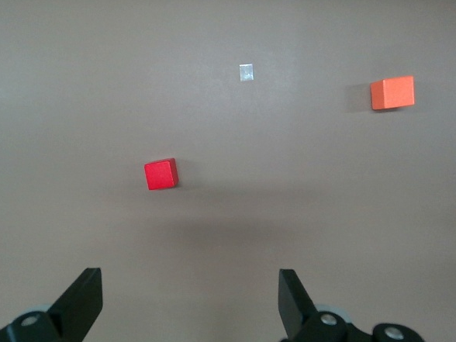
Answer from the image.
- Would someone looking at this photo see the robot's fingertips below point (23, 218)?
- Yes.
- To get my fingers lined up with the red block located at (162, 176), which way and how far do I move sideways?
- The side-to-side move that centers the gripper on the red block located at (162, 176) is 7.8 centimetres left.
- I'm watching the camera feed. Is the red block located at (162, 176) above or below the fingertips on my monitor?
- In the picture, the red block located at (162, 176) is above the fingertips.
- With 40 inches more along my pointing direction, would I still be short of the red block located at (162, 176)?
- no
